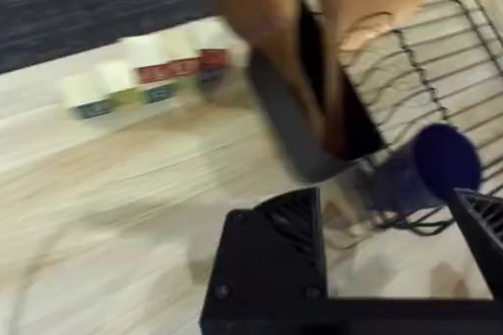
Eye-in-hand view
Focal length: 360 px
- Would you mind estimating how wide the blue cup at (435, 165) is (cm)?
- approximately 5.9 centimetres
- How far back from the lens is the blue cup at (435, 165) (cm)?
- approximately 37.3 centimetres
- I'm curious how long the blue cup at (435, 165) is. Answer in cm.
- approximately 11.6 centimetres
